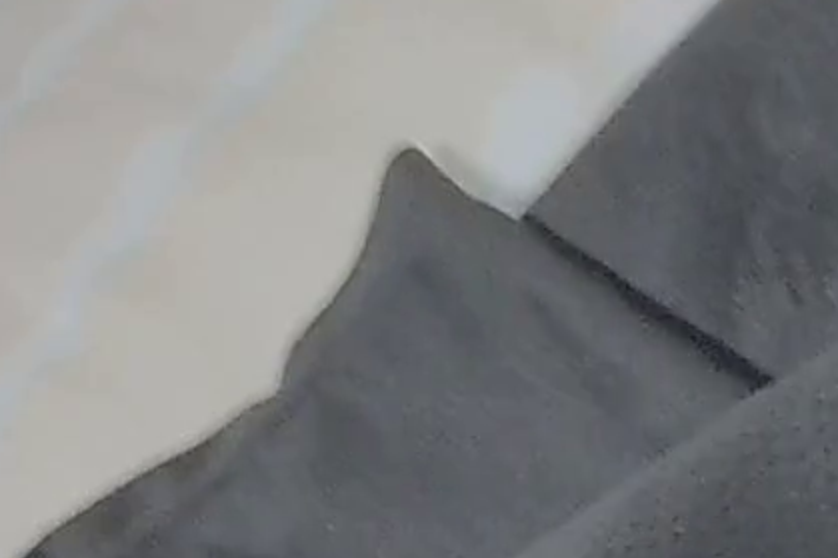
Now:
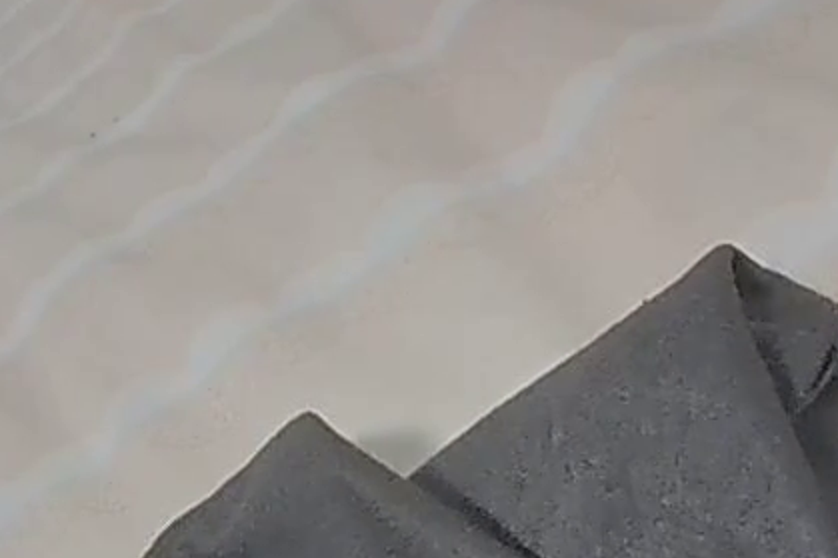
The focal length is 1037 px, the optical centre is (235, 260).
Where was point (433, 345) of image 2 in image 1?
[383, 91]
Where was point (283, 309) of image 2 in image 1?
[212, 110]
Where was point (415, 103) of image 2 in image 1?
out of view
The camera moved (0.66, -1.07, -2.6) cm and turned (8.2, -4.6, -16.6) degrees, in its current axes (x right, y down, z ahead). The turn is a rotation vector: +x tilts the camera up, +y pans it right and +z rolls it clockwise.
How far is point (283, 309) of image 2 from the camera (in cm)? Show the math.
Same point in image 1: (212, 110)
Lens distortion: small
Without the rotation = (212, 110) rotated by (-8.2, 4.6, 16.6) degrees = (316, 269)
Disparity in y = 269 - 309 = -40 px
Pixels from centre = 269 - 260 = 9 px
Depth = (focal length * move down - pixels from centre * move ahead) / disparity = (1037 * (-1.07) - 9 * (-2.6)) / (-40) = (-1109.59 - (-23.4)) / (-40) = -1086.19 / (-40) = 27.2 cm
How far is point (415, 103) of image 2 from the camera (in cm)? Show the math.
Same point in image 1: out of view, so can't triangulate
Estimated depth ~ 30.3 cm
